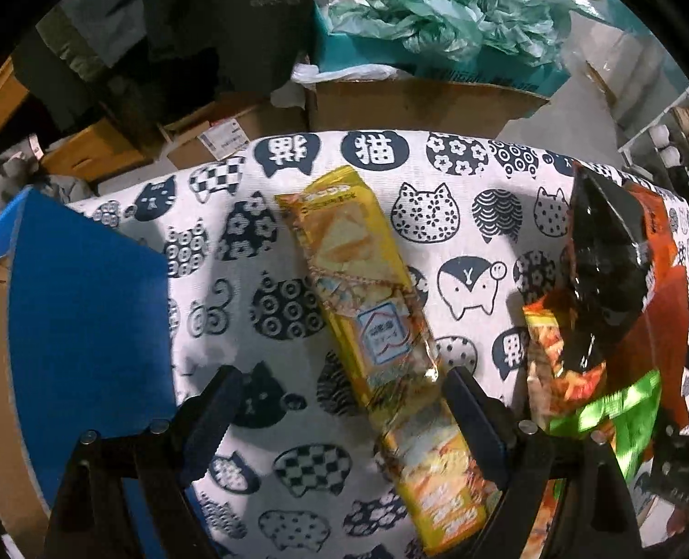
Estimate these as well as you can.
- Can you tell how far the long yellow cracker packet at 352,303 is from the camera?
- 4.5 in
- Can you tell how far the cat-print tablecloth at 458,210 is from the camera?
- 6.0 in
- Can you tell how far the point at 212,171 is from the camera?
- 5.9 in
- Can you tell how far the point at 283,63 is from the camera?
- 8.5 in
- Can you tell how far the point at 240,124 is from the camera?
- 16.8 in
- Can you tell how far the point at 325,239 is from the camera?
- 4.6 in
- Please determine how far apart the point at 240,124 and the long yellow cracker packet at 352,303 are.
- 18.4 in
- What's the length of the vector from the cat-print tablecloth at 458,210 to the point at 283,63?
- 8.8 in
